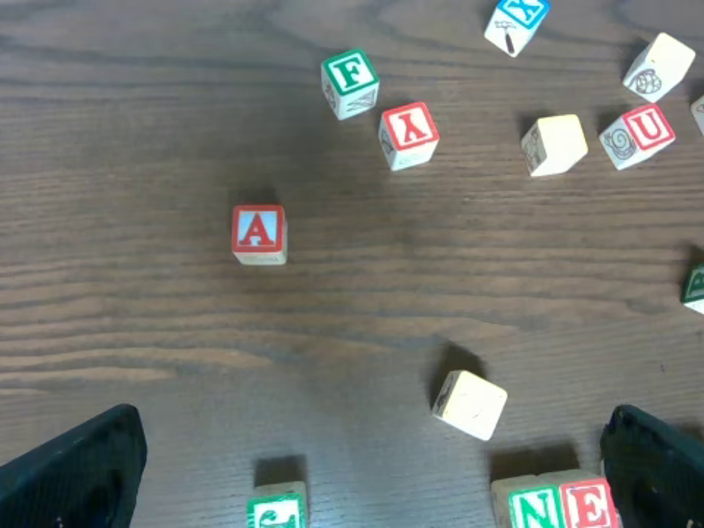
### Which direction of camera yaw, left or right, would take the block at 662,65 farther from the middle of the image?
Left

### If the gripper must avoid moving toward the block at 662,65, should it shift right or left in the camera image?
Left

